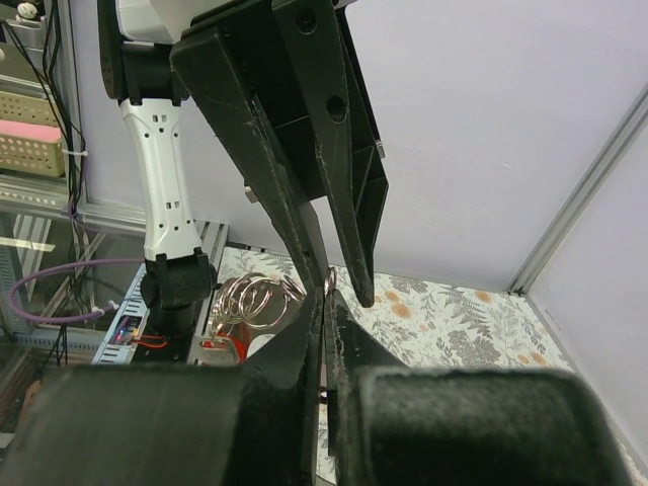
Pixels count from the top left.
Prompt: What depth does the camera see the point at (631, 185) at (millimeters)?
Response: 751 millimeters

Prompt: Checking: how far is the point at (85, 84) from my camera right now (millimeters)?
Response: 677 millimeters

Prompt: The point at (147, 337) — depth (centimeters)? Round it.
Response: 57 centimeters

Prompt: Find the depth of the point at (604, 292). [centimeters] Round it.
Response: 77 centimeters

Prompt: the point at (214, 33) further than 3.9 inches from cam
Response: yes

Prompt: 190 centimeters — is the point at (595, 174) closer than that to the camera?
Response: yes

